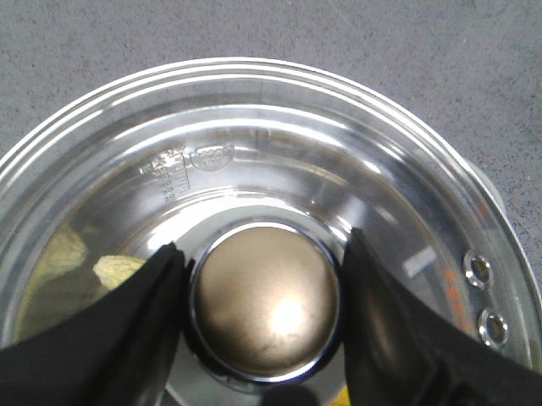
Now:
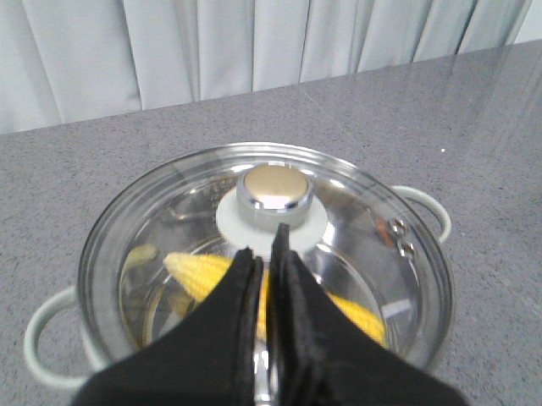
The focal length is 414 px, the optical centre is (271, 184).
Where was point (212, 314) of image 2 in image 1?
on the gripper
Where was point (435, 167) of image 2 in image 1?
[455, 67]
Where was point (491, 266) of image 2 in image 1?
[517, 212]
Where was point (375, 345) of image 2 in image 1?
on the gripper
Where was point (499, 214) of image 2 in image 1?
[530, 137]
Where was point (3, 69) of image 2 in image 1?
out of view
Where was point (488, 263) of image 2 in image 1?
[513, 209]
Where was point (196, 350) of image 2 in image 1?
on the gripper
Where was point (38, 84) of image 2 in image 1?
out of view
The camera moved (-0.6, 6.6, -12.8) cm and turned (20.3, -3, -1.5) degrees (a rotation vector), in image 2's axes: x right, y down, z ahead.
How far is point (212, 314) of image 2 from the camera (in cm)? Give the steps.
In image 1: it moves with the camera, so can't triangulate
Depth ≈ 7.5 cm
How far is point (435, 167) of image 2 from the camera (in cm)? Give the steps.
In image 1: (455, 67)
Lens distortion: small
With the camera's turn undone = (455, 67) rotated by (-20.3, 3, 1.5) degrees = (476, 221)
Parallax in y = 221 − 167 = 54 px
Pixels from centre = 221 − 184 = 37 px
Depth = (focal length × move down − pixels from centre × move ahead) / parallax = (414 × 6.6 − 37 × (-12.8)) / 54 = (2732.4 − (-473.6)) / 54 = 3206 / 54 = 59.4 cm
